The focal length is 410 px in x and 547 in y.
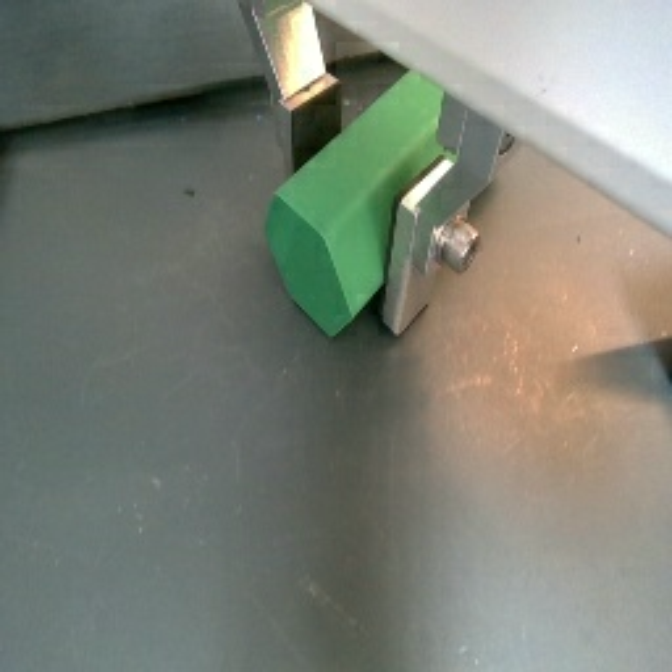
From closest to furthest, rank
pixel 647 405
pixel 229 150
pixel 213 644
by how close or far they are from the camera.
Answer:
pixel 213 644 < pixel 647 405 < pixel 229 150

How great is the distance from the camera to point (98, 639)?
0.342 ft

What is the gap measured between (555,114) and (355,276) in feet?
0.24

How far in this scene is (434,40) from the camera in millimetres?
70

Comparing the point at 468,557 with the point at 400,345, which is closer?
the point at 468,557

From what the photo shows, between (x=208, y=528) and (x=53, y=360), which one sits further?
(x=53, y=360)

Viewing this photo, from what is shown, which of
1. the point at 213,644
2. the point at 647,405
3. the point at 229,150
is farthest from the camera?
the point at 229,150

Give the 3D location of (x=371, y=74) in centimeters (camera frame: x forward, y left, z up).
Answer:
(20.7, -2.2, 10.0)

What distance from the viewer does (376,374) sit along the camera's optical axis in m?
0.13

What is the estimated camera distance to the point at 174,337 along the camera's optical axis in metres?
0.14

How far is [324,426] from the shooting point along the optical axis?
0.13 meters

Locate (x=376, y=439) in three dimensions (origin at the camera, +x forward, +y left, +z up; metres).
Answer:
(0.124, -0.015, -0.023)

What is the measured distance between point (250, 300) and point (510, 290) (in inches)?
3.67

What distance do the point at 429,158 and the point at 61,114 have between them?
17.9 cm

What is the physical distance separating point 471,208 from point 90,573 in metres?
0.16

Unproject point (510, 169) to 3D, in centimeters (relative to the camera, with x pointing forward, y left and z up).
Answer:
(17.4, -7.8, 5.4)

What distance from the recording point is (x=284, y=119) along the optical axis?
13.5 centimetres

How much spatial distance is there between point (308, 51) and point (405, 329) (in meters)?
0.08

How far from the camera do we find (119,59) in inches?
7.64

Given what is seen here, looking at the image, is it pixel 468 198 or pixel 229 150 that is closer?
pixel 468 198

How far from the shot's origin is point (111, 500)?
12.0 centimetres

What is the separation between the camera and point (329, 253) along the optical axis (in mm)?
118
